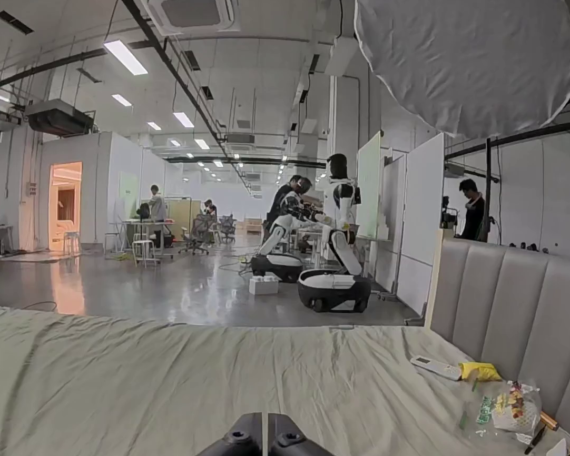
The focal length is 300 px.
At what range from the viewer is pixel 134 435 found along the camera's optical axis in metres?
0.372

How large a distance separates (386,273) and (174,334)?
3448mm

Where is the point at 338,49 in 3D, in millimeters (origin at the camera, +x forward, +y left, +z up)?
(4090, -824, 2747)

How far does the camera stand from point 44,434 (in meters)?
0.306

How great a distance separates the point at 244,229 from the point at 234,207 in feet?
1.957

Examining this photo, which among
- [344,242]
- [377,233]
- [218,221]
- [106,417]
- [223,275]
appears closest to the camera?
[106,417]

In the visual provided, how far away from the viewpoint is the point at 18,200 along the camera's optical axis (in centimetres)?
517.8

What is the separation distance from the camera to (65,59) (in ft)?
12.775

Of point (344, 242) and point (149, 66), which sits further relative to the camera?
point (149, 66)

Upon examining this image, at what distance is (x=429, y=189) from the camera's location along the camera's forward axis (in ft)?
9.035

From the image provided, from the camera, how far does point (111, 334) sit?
0.787 meters

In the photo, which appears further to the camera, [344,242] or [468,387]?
[344,242]

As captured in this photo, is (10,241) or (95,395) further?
(10,241)

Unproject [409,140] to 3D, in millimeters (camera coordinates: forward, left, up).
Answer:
(6479, -2852, 2113)

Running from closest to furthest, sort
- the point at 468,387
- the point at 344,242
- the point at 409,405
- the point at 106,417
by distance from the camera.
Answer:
1. the point at 106,417
2. the point at 409,405
3. the point at 468,387
4. the point at 344,242

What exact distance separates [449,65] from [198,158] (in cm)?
680.8

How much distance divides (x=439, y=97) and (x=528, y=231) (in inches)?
229.87

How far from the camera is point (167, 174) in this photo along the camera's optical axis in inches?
277.05

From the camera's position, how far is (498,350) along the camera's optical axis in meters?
0.641

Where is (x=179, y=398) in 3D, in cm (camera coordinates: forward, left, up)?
(50.8, 21.4, -33.8)

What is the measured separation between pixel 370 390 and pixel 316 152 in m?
7.204

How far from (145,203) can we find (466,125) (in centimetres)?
626.9

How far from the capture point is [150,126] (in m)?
7.171
